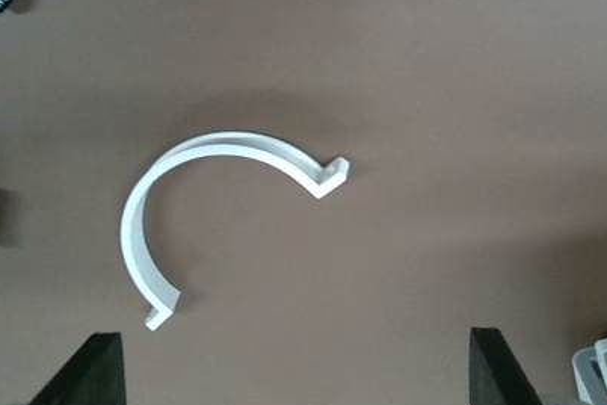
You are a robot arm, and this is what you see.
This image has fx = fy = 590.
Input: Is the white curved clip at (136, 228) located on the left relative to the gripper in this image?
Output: yes
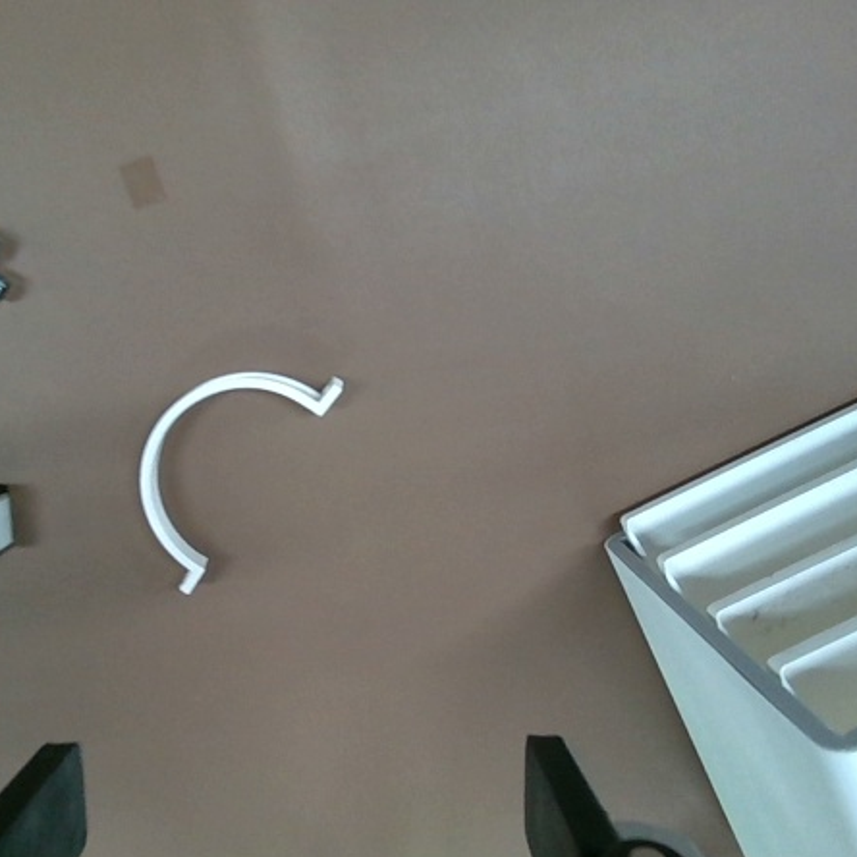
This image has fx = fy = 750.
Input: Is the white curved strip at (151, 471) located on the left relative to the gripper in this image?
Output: yes
